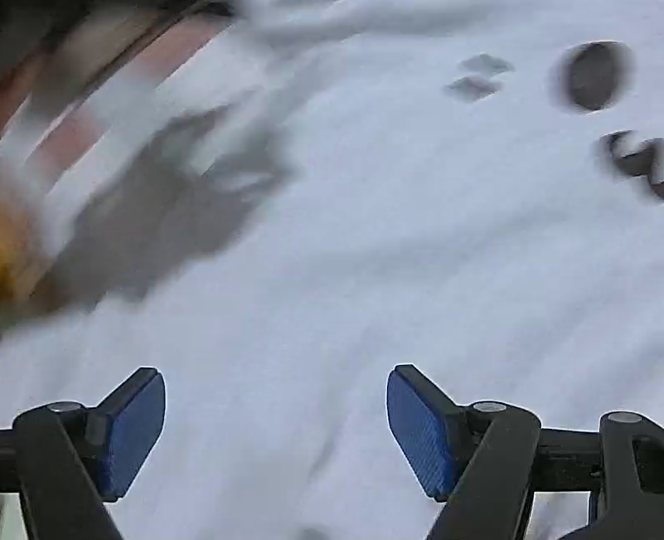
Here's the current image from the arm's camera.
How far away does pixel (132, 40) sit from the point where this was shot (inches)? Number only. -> 20.4
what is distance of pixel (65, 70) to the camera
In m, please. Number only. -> 0.559
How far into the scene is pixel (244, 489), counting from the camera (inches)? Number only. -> 11.0
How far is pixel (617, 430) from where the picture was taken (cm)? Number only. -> 8.8
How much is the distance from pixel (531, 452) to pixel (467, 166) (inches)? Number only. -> 10.3
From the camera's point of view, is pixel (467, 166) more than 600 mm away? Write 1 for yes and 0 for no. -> 0
